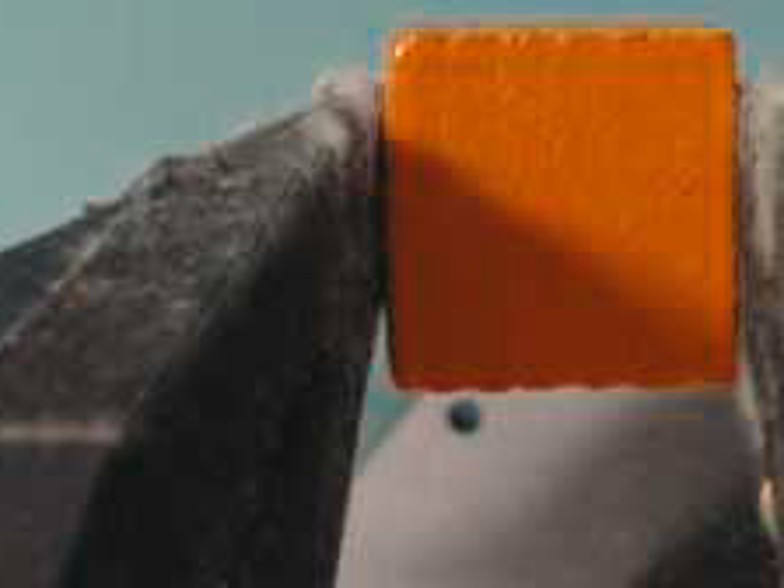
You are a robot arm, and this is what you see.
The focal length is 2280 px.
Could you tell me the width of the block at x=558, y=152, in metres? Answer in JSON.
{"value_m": 0.023}
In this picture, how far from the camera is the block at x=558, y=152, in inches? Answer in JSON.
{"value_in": 6.0}
